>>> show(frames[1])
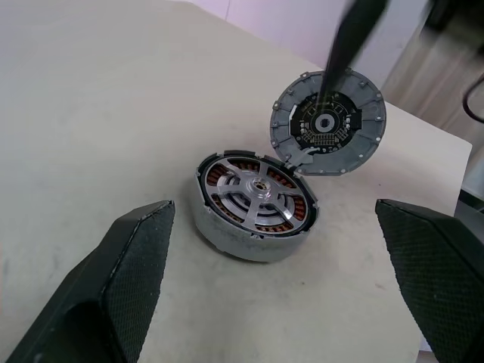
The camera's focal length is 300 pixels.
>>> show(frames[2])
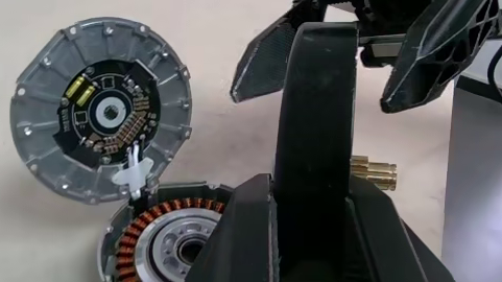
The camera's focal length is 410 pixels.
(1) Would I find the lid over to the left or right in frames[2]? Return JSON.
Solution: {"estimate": "left"}
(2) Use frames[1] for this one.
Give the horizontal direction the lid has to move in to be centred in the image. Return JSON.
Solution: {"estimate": "left"}
